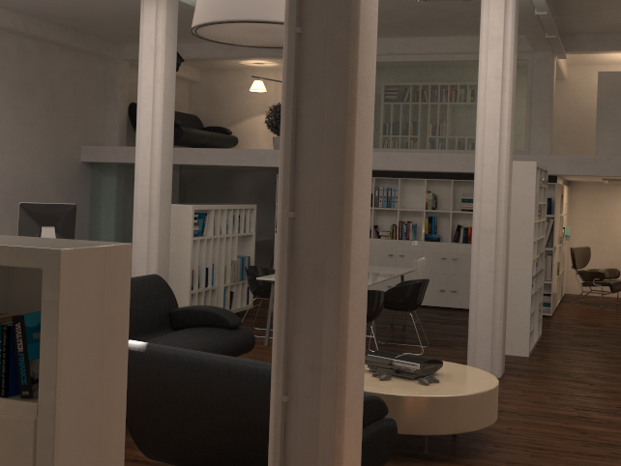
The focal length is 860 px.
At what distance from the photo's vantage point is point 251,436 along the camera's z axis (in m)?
5.28

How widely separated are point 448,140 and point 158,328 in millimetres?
9086

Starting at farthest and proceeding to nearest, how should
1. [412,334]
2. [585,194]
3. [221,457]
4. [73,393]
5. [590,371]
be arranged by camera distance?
[585,194]
[412,334]
[590,371]
[221,457]
[73,393]

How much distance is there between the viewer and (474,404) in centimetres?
712

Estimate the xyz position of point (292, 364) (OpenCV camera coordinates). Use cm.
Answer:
(-9, 68, 446)

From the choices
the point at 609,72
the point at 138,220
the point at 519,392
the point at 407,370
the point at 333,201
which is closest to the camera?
the point at 333,201

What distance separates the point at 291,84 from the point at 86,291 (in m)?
1.51

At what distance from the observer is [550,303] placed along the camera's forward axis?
16156mm

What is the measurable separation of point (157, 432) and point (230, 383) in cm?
83

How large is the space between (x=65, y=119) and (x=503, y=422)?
502 inches

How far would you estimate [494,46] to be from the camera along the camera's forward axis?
10220 mm

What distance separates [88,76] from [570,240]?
11583mm

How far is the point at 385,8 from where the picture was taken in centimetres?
1441

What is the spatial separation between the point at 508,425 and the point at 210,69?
16417 millimetres

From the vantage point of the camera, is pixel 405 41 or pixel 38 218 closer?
pixel 38 218

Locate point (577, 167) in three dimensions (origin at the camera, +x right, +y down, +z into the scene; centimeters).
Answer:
(477, -116, 1521)

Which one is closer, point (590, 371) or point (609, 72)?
point (590, 371)

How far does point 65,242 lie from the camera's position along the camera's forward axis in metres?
3.92

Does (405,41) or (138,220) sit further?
(405,41)

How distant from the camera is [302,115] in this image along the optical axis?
4399 mm

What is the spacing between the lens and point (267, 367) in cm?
520

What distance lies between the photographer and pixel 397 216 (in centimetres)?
1718

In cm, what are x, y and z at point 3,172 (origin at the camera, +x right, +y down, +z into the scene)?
(-589, -116, 1646)
